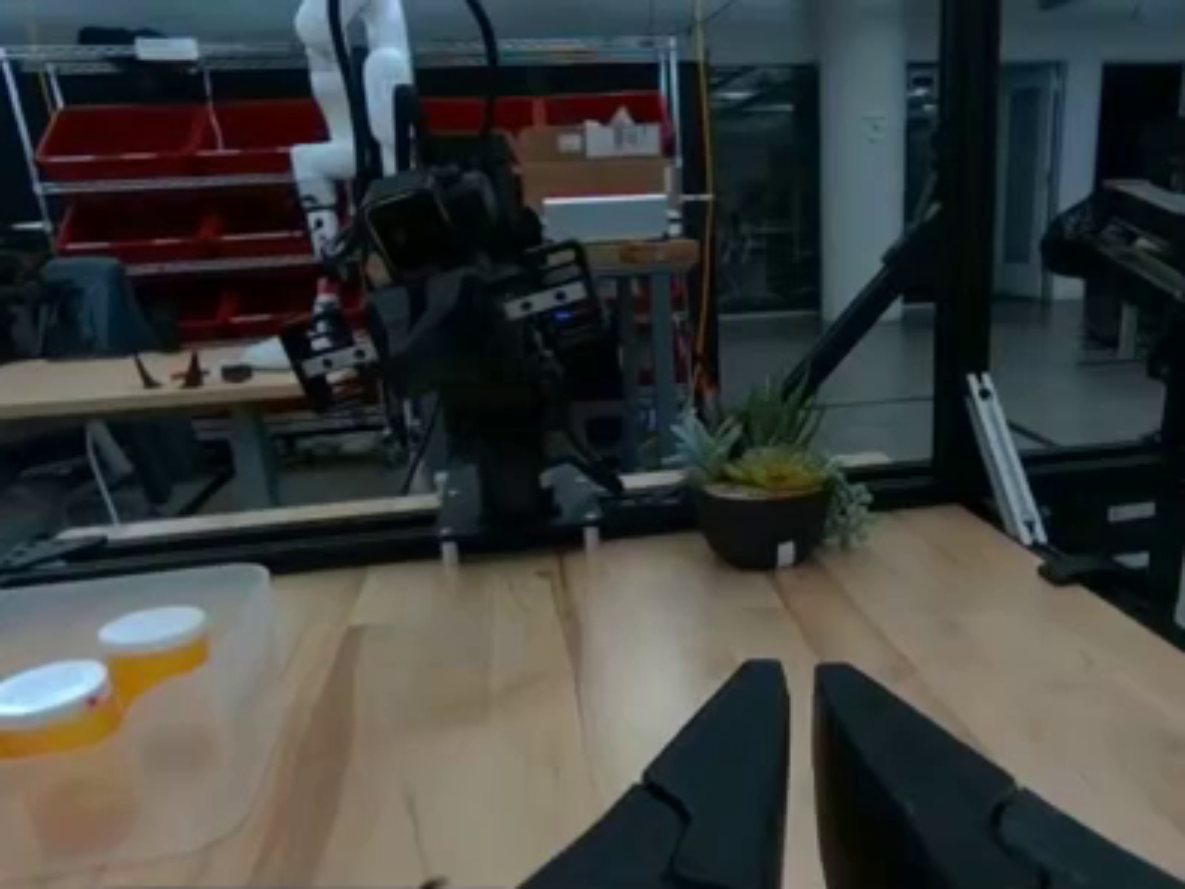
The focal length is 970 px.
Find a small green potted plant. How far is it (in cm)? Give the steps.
Position in the image: (782, 504)
Endpoints: (748, 398), (800, 560)
Span in the image = √((800 − 748)² + (560 − 398)²) = 170 px
Real span ≈ 12.4 cm
Depth = focal length × real span ÷ span in the image = 970 × 12.4 ÷ 170 = 70.8 cm
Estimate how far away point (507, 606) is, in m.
0.64
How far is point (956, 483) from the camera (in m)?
0.81
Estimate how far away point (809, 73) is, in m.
4.64
